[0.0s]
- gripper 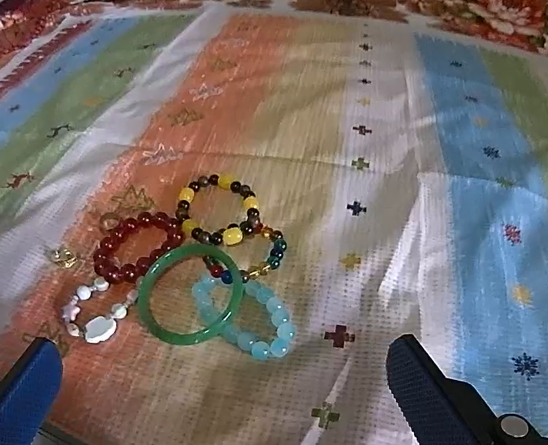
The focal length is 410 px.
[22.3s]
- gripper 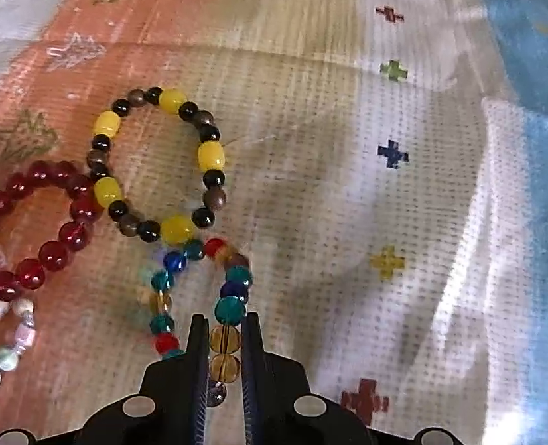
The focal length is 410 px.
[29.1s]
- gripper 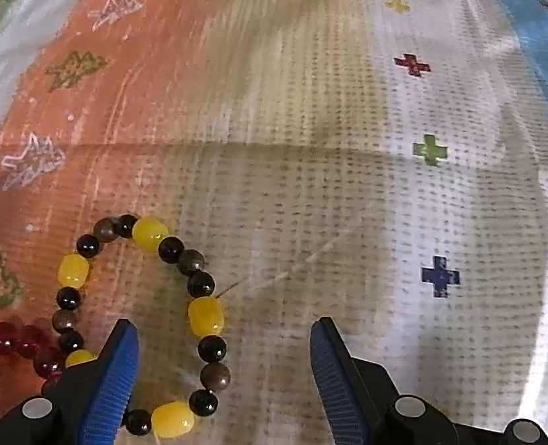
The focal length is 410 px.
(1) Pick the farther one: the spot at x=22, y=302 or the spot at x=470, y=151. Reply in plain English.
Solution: My answer is the spot at x=470, y=151.
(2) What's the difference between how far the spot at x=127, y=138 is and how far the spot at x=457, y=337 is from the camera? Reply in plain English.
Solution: Looks like 1.9 inches.
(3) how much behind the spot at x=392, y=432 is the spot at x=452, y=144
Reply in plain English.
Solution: Roughly 3.8 inches.
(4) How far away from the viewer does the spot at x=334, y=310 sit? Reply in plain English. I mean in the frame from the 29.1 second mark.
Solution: Roughly 5.5 inches from the viewpoint.
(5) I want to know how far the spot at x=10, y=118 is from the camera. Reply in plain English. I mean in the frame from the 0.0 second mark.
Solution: Approximately 18.0 inches.
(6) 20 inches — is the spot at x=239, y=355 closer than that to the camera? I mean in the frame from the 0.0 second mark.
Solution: Yep
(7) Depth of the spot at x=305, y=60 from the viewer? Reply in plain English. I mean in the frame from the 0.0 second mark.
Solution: Its depth is about 20.7 inches.
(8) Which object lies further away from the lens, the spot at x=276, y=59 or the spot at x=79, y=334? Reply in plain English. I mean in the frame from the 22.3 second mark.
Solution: The spot at x=276, y=59 is further.
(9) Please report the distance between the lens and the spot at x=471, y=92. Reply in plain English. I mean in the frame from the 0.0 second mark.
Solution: Its depth is about 18.8 inches.
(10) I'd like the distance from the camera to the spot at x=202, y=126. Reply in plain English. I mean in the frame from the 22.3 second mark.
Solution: Maybe 7.4 inches.
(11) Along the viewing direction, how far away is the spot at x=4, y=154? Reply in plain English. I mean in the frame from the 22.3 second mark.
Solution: That's 7.1 inches.
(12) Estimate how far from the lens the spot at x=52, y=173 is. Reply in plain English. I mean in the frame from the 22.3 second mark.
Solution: Somewhere near 6.8 inches.
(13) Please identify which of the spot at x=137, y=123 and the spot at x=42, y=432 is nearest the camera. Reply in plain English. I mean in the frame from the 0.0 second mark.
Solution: The spot at x=42, y=432 is closest.
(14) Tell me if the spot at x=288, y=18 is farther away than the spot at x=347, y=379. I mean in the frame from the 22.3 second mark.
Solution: Yep
